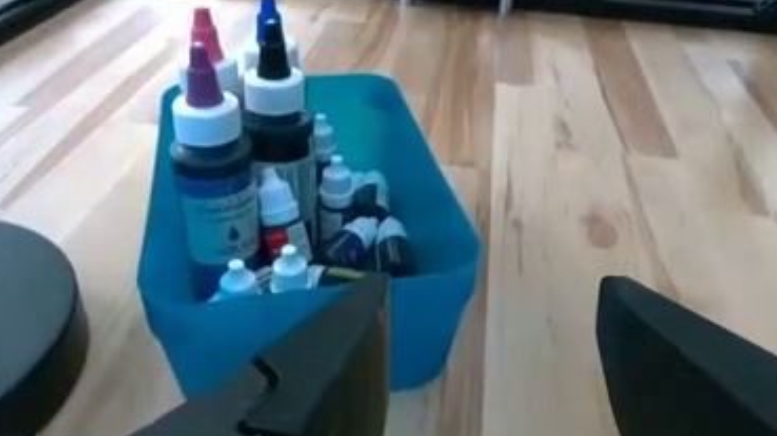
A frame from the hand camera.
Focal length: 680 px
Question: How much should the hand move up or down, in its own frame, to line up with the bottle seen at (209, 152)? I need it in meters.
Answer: 0.023 meters down.

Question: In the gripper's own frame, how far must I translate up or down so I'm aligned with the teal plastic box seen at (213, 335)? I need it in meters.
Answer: 0.072 meters down.

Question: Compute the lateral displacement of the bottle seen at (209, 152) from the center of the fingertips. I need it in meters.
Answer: 0.105 meters to the left.

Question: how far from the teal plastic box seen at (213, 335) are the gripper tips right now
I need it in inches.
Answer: Around 6.2 inches.

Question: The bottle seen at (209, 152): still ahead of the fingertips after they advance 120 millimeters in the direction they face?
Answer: Yes.

